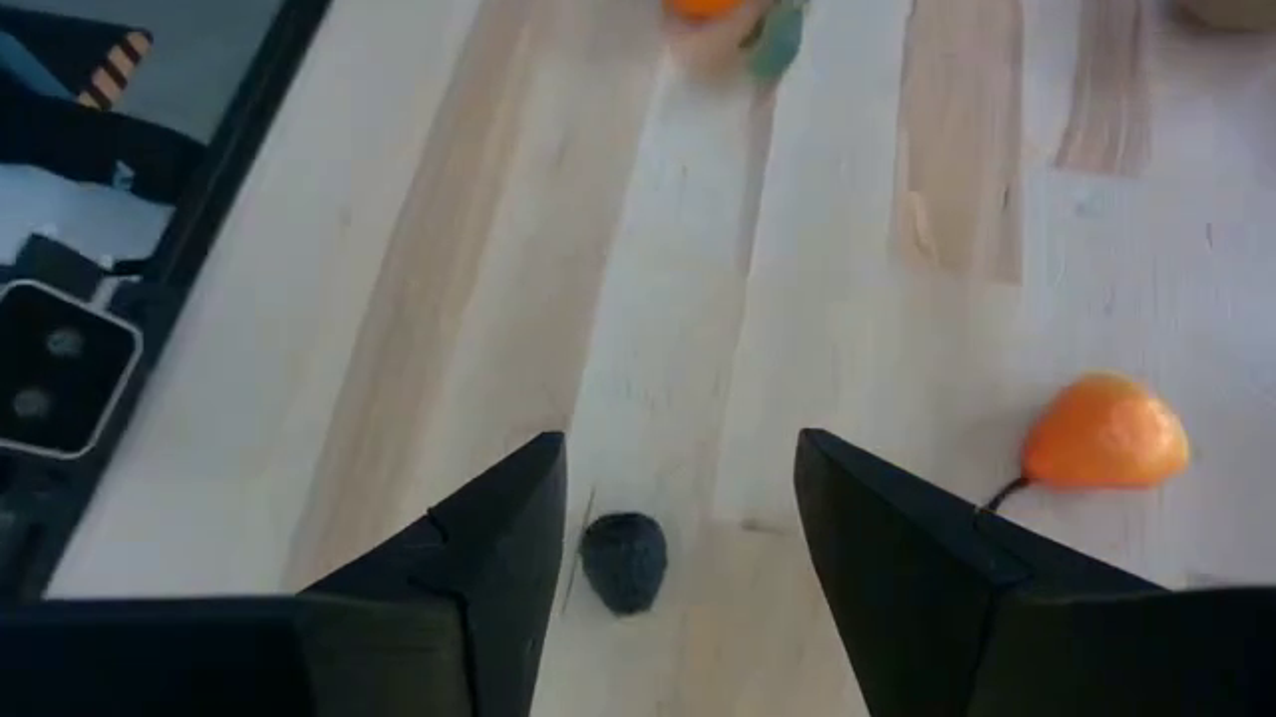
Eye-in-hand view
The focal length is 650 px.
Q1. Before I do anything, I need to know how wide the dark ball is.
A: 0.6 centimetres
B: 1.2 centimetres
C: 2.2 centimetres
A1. C

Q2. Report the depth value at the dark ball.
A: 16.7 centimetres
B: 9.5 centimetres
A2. A

